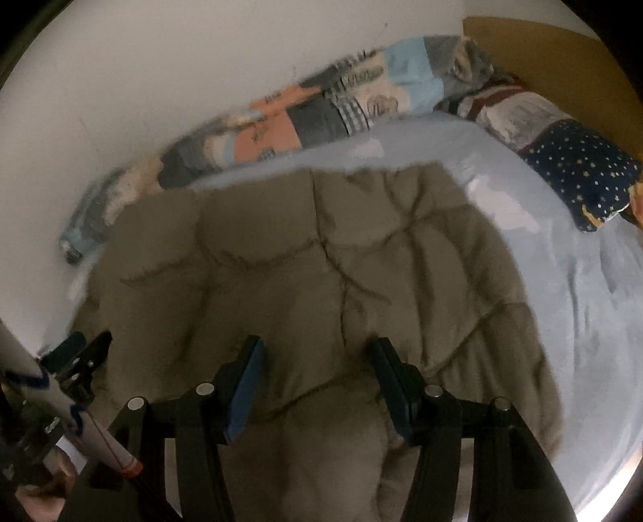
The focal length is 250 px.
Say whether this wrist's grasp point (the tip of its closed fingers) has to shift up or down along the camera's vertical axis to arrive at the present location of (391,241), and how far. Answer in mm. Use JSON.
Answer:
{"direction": "up", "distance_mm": 60}

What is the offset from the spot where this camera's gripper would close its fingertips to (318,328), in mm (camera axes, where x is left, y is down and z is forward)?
(1, -9, 0)

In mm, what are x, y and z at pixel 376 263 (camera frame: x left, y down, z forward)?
(-36, -8, 150)

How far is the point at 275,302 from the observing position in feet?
0.457

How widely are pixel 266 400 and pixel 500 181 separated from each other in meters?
0.437

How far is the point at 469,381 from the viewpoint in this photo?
101 mm

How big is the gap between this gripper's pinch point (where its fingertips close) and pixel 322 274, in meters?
0.042

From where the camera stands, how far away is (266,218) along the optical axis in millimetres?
171

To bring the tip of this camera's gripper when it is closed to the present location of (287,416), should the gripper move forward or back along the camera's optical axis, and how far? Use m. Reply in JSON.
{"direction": "back", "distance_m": 0.022}

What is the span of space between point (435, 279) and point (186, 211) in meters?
0.194

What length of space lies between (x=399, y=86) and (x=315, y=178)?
0.529m

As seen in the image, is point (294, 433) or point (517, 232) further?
point (517, 232)

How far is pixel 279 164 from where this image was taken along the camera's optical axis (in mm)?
526

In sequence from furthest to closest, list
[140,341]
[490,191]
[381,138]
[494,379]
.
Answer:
[381,138], [490,191], [140,341], [494,379]

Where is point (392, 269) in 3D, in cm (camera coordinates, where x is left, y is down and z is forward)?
(-4.5, -0.5, 14.5)

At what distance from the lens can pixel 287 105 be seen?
56.3cm

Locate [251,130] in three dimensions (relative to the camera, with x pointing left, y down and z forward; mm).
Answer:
(175, -385, 550)

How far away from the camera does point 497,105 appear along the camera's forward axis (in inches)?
16.00

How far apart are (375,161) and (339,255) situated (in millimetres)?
360

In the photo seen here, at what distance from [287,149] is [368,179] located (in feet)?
1.438

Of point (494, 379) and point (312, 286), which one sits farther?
point (312, 286)

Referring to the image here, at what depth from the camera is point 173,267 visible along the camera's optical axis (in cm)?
16.1

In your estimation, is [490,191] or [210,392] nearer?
[210,392]

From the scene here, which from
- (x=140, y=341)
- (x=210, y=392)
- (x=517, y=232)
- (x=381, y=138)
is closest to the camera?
(x=210, y=392)

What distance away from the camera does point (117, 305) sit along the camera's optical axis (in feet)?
0.489

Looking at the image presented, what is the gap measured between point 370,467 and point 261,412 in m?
0.062

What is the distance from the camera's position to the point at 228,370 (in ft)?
0.282
